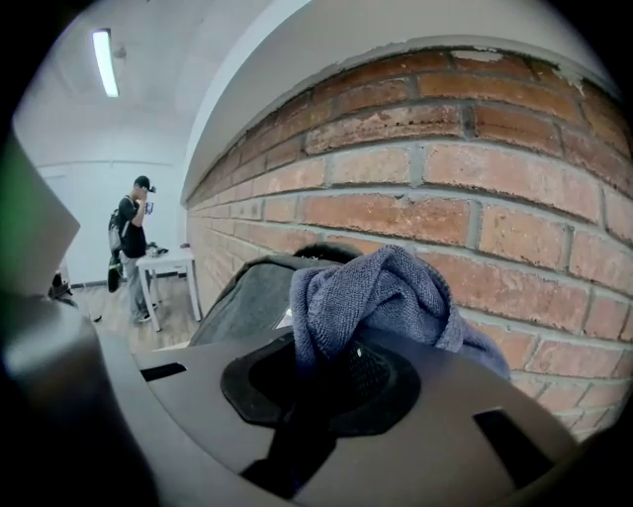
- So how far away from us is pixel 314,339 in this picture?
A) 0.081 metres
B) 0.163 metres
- A) 0.081 metres
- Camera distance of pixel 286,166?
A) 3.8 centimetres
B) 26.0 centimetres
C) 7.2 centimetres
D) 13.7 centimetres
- B) 26.0 centimetres
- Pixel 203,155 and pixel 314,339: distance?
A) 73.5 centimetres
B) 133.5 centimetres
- A) 73.5 centimetres
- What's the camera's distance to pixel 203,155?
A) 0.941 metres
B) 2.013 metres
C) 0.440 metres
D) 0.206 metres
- C) 0.440 metres
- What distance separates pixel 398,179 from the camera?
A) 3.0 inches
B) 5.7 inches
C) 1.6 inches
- B) 5.7 inches
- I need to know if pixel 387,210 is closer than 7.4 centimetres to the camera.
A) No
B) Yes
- A) No
